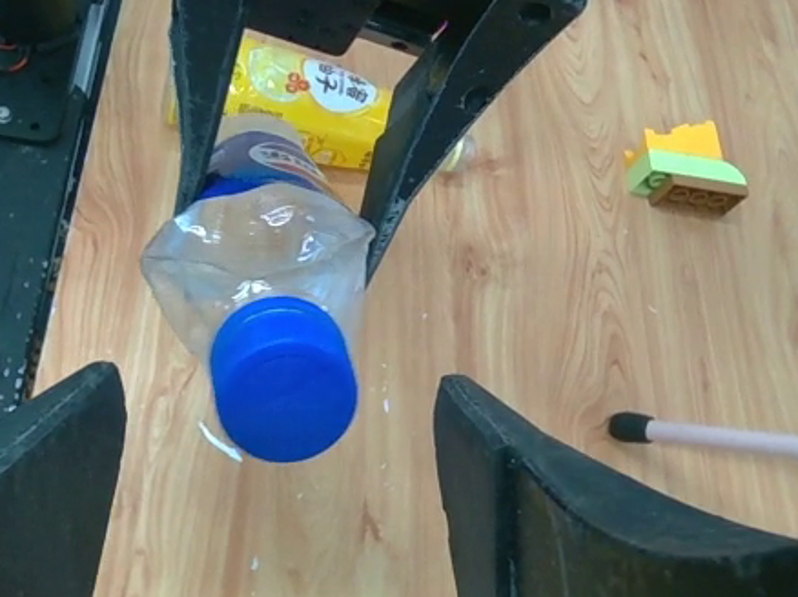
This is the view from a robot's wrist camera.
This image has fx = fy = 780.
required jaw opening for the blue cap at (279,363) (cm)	2.8
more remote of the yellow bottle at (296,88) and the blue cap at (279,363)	yellow bottle
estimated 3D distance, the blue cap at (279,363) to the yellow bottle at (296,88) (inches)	15.2
